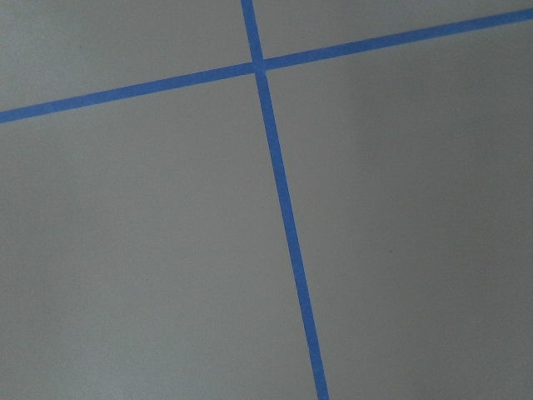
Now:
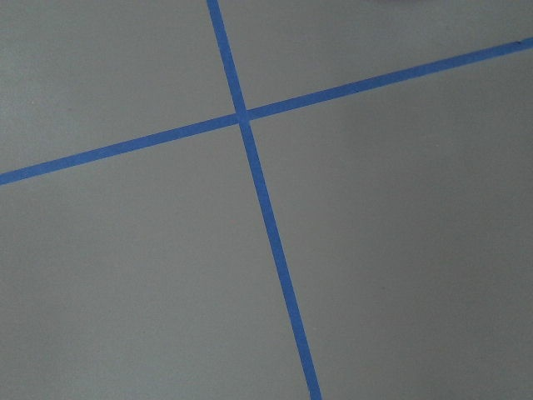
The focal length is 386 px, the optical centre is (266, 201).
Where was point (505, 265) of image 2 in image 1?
[515, 236]
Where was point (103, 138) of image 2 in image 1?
[114, 80]
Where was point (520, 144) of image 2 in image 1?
out of view
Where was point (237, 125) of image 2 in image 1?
[253, 74]
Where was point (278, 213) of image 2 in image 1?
[289, 169]
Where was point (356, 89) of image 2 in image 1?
[378, 45]
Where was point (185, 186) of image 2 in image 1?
[196, 134]
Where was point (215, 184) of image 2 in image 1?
[226, 135]
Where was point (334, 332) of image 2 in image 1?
[337, 291]
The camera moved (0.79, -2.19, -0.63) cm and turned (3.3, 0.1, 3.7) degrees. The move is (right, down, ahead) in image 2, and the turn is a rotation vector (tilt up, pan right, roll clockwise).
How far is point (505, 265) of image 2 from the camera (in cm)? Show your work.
In image 1: (515, 236)
Lens distortion: small
Without the rotation = (515, 236) rotated by (-3.3, -0.1, -3.7) degrees = (518, 242)
Shift in y = 242 - 265 = -23 px
Pixels from centre = 242 - 201 = 41 px
Depth = (focal length * move down - pixels from centre * move ahead) / shift = (386 * (-2.19) - 41 * (-0.63)) / (-23) = (-845.34 - (-25.83)) / (-23) = -819.51 / (-23) = 35.6 cm
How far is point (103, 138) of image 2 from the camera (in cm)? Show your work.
In image 1: (114, 80)
Lens distortion: small
Without the rotation = (114, 80) rotated by (-3.3, -0.1, -3.7) degrees = (109, 114)
Shift in y = 114 - 138 = -24 px
Pixels from centre = 114 - 201 = -87 px
Depth = (focal length * move down - pixels from centre * move ahead) / shift = (386 * (-2.19) - (-87) * (-0.63)) / (-24) = (-845.34 - 54.81) / (-24) = -900.15 / (-24) = 37.5 cm
